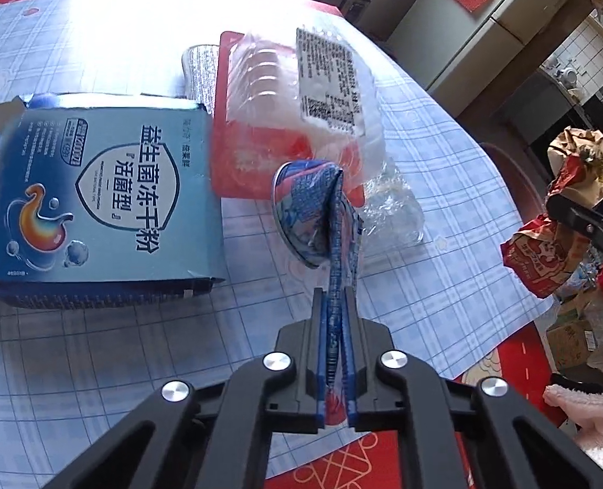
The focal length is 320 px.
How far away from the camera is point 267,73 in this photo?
16.4 cm

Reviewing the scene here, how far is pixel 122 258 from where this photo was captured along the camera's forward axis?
0.14 meters

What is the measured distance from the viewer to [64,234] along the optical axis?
0.437 ft

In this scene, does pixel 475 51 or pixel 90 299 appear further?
pixel 475 51

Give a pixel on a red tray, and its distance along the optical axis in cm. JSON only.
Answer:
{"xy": [299, 109], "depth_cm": 16.7}

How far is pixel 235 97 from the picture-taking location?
0.587 feet

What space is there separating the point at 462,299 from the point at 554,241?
4.31 inches

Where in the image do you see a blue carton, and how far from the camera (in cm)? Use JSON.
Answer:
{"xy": [105, 198], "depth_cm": 14.9}

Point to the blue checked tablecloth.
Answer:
[68,365]

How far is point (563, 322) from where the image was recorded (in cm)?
144.0

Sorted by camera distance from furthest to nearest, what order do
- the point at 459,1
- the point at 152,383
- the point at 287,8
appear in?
1. the point at 459,1
2. the point at 287,8
3. the point at 152,383

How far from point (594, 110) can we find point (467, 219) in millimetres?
3566

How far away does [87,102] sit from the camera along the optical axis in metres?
0.15

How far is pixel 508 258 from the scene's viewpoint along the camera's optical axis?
22.6 cm

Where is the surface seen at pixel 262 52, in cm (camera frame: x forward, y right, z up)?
(16.6, -2.5, 11.2)

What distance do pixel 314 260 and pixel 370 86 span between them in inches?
5.77

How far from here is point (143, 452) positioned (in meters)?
0.05

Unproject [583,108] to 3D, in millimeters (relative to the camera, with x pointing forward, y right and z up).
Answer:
(2166, 2924, 1379)

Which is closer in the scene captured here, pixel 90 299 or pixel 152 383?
pixel 90 299

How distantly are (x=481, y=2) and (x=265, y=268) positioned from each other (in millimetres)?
1611
